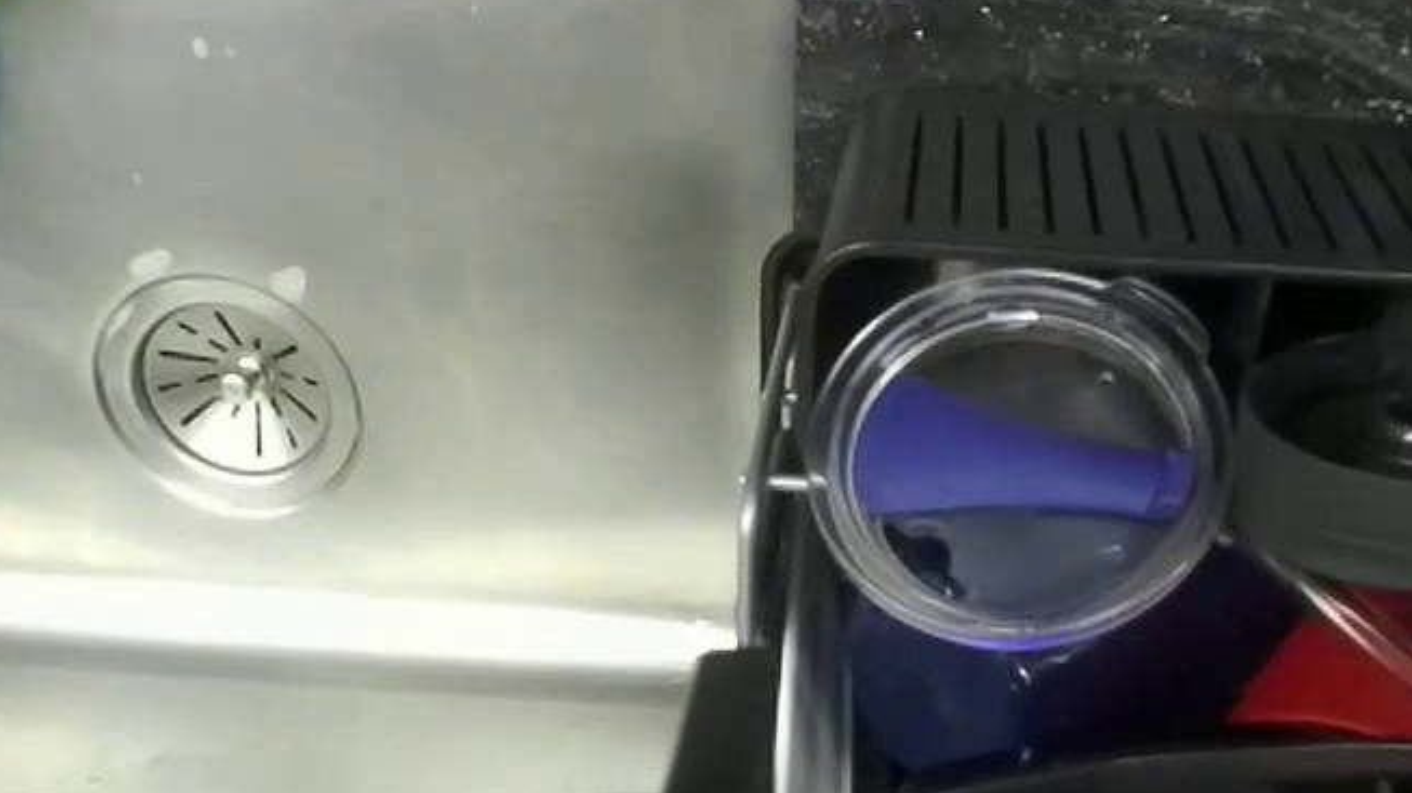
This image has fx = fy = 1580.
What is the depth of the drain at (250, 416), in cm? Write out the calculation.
Actual size ≈ 11.2 cm
Edge pixels: (131, 297), (321, 486)
Size in pixels = √((321 − 131)² + (486 − 297)²) = 268 px
Distance from the camera = focal length × actual size ÷ size in pixels = 1580 × 11.2 ÷ 268 = 66.0 cm
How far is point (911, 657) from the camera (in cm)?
36.5
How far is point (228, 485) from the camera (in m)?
0.73
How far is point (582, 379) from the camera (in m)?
0.69
